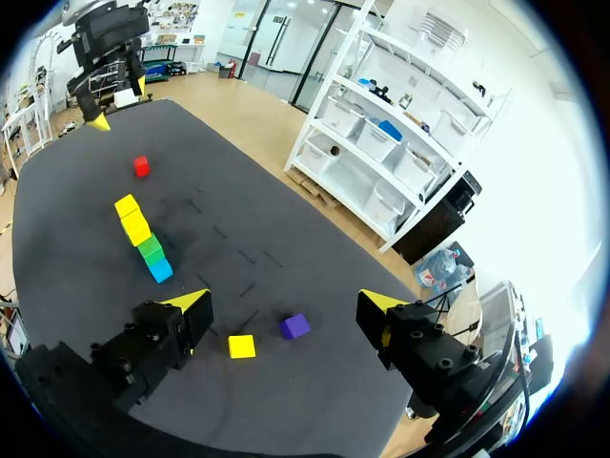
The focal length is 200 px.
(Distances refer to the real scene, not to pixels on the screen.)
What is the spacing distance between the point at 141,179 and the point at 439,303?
1.646 metres

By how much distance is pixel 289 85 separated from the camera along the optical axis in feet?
9.394

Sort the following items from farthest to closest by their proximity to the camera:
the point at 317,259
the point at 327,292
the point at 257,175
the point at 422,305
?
1. the point at 257,175
2. the point at 317,259
3. the point at 327,292
4. the point at 422,305

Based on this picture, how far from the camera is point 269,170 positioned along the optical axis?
1678 mm

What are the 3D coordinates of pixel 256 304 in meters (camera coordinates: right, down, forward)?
(-0.054, 0.126, 0.288)

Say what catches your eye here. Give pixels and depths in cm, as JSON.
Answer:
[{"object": "loose yellow cube", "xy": [240, 346], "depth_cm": 21.4}, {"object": "purple cube", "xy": [294, 325], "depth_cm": 25.8}]

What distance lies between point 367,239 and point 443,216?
67.2 cm

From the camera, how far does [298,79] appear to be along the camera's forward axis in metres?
2.640

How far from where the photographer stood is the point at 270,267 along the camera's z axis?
338 millimetres

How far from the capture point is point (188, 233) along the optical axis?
0.317 m

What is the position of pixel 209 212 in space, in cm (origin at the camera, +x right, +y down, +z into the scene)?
(-15.6, -1.9, 36.0)

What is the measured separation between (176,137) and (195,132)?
6.5 cm

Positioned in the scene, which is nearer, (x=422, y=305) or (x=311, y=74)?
(x=422, y=305)

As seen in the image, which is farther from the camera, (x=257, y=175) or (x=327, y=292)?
(x=257, y=175)

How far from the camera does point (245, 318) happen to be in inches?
10.57

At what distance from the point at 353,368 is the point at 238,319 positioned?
0.689 ft

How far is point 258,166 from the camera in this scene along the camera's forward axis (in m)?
0.499

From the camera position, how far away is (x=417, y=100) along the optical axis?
1.178m
